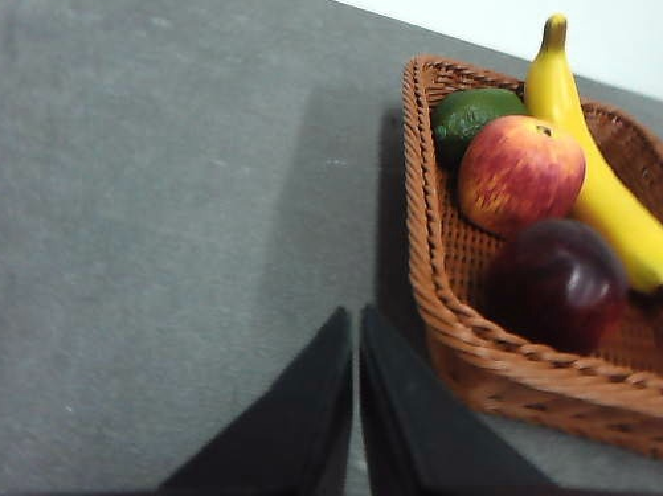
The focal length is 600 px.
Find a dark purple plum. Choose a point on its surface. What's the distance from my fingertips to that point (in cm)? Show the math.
Where the fingertips would meet: pixel (361, 323), depth ≈ 12.3 cm
Dark purple plum: pixel (561, 282), depth ≈ 26.4 cm
Ahead = object depth - fingertip depth = 26.4 - 12.3 = 14.1 cm
Right of the fingertips ≈ 8.9 cm
Down from the fingertips ≈ 1.6 cm
Straight-line distance = √(ahead² + right² + down²) = √(14.1² + 8.9² + 1.6²) = 16.8 cm
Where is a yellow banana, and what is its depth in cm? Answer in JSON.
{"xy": [598, 185], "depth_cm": 37.6}
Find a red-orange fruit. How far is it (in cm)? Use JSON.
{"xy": [519, 175], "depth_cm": 33.0}
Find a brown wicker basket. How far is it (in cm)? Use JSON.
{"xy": [545, 374], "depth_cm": 21.5}
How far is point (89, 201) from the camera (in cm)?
30.2
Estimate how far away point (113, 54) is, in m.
0.43
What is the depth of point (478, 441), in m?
0.07
